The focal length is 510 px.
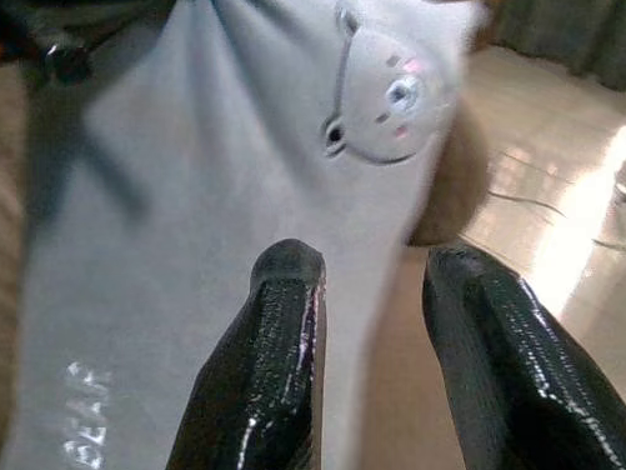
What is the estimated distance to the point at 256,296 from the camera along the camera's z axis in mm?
78

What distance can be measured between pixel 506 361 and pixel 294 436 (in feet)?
0.092

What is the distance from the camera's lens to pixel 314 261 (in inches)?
3.52

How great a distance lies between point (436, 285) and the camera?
0.284 feet

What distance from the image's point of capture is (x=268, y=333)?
0.069m

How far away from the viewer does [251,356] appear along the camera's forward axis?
6.5 centimetres

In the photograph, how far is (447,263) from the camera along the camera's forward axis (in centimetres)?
8.4

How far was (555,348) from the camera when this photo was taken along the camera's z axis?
2.50 inches

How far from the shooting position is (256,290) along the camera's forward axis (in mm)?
80

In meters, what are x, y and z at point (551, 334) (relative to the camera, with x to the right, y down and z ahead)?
(0.032, 0.013, 0.066)

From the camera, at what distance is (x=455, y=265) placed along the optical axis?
81mm

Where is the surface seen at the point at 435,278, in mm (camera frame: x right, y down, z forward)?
(21, 8, 88)

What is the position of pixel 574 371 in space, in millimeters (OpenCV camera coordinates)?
(32, 17, 61)

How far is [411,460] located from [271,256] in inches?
17.28
